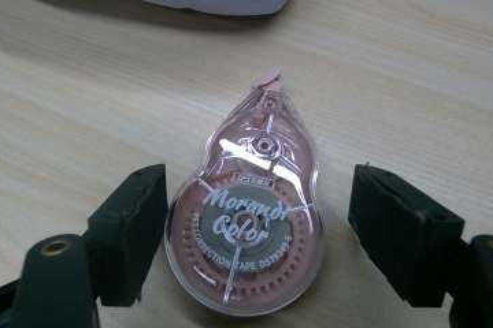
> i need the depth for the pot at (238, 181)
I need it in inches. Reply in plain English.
There isn't a pot in this view.
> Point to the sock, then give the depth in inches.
I can't spot any sock.
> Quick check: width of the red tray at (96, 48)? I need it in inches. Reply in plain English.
I don't see the red tray anywhere in the frame.
